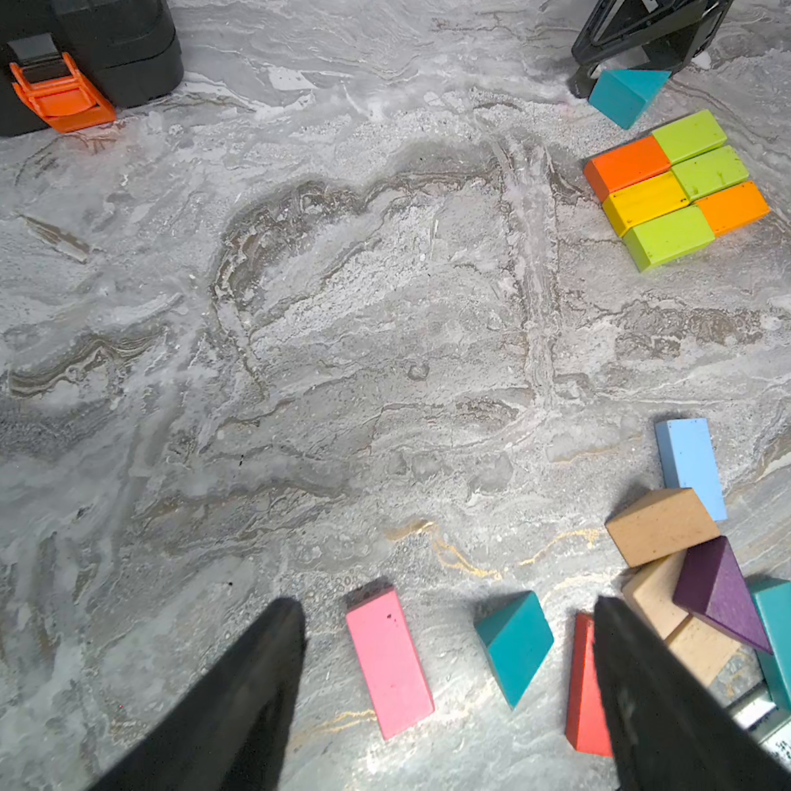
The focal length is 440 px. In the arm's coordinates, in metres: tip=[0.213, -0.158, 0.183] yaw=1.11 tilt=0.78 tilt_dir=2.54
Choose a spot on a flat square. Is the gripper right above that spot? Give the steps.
Flat square: at (675, 187)
Spot straight below the gripper: (410, 558)
Error right in the image ≈ 0.193 m
Error up in the image ≈ 0.243 m
Image right, in the arm's axes = (cos(yaw), sin(yaw)) = (cos(1.11), sin(1.11)) = (0.445, 0.896)
Image up, in the arm's axes = (-sin(yaw), cos(yaw)) = (-0.896, 0.445)
Move = error right * image right + error up * image up = 0.193 * (0.445, 0.896) + 0.243 * (-0.896, 0.445) = (-0.132, 0.281) m
Goal = tip + move = (0.213, -0.158) + (-0.132, 0.281) = (0.081, 0.123) m
Distance to move = sqrt((-0.132)^2 + 0.281^2) = 0.310 m
Lined up (within 0.02 m)? 0.310 >= 0.02, so no
